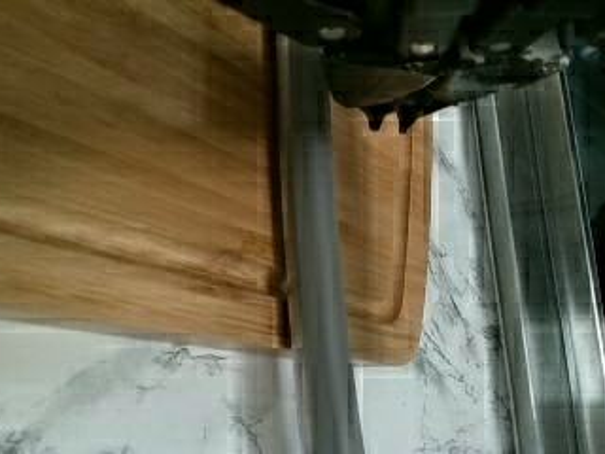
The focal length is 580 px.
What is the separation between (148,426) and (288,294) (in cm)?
5.3

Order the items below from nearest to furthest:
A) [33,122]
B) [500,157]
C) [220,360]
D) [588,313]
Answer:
[33,122] < [220,360] < [588,313] < [500,157]

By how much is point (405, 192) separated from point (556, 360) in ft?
0.428

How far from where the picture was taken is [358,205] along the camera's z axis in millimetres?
215

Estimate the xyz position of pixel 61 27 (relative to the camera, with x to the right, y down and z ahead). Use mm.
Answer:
(-58, -48, 139)

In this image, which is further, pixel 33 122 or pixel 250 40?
pixel 250 40

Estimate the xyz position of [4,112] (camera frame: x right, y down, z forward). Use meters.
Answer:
(-0.065, -0.025, 0.126)

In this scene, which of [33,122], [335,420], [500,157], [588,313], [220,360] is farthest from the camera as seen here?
[500,157]

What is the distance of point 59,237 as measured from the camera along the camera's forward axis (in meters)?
0.131

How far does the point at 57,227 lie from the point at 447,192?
224mm

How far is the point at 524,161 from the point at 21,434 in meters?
0.272

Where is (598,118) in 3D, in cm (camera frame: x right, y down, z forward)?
(21.8, -8.0, 43.6)

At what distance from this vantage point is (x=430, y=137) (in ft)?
0.869

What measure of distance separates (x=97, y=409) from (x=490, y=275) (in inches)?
9.47

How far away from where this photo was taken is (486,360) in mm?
308

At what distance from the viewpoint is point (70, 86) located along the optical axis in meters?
0.139

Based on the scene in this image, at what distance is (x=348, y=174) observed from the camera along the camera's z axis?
0.214 metres

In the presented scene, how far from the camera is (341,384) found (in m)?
0.160

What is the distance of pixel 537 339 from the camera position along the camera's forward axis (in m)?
0.303

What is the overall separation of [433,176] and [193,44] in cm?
17.0

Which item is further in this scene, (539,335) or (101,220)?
(539,335)

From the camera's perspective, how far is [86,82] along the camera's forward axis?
0.465 ft

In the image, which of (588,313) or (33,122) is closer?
(33,122)
